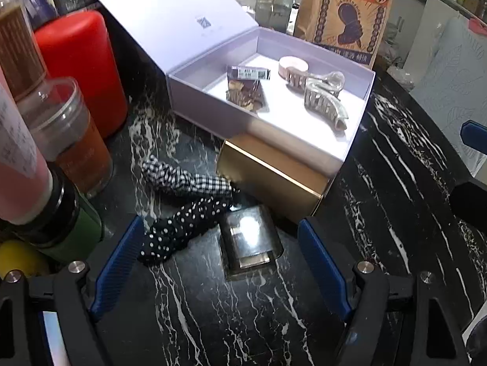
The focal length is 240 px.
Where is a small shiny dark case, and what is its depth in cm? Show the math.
Pixel: (249, 243)
Edge pixels: (222, 245), (277, 233)
Size in the image = sqrt((277 - 222)**2 + (245 - 233)**2) = 56 px
True size ~ 4.4 cm
Depth = focal length * true size / size in the image = 240 * 4.4 / 56 = 18.9 cm
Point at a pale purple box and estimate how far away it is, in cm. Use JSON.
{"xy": [259, 131], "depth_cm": 24.2}
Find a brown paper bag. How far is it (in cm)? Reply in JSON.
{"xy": [345, 6], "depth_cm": 30.9}
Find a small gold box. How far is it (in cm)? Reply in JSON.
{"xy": [271, 178], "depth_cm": 20.3}
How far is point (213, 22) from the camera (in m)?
0.336
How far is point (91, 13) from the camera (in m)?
0.209
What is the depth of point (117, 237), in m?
0.089
